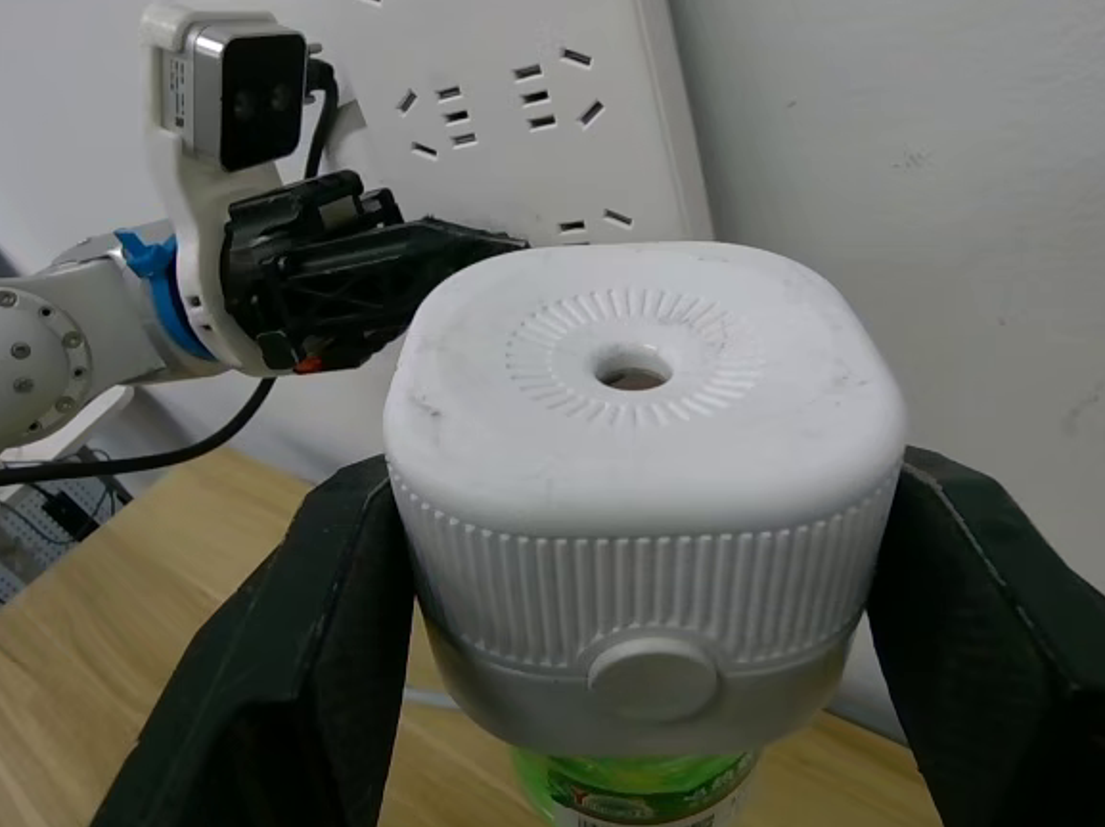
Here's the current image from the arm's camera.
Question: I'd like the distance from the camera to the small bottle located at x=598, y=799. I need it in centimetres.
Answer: About 9.2 cm.

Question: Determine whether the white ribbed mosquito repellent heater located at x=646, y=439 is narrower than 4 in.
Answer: Yes.

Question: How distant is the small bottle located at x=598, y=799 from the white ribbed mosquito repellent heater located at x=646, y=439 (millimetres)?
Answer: About 50 mm.

